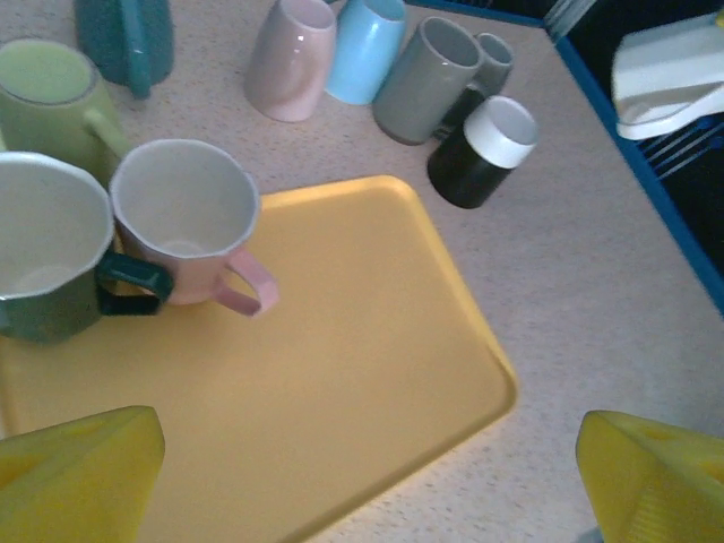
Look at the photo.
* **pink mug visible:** Yes.
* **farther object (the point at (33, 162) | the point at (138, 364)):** point at (138, 364)
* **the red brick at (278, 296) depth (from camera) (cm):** Can't see any red brick.
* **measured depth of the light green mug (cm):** 26
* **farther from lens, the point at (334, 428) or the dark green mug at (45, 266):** point at (334, 428)
